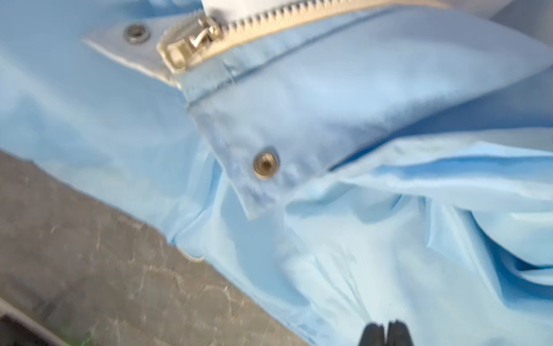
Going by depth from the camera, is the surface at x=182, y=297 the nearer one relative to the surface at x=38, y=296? yep
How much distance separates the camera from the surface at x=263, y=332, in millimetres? 402mm
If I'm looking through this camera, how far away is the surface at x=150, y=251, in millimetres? 462mm
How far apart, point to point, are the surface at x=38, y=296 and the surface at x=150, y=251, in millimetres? 179mm
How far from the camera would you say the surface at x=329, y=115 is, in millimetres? 142mm
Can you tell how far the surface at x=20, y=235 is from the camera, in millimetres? 561mm
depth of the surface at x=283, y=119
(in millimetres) 145mm
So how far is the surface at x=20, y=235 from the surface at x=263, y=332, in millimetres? 330mm
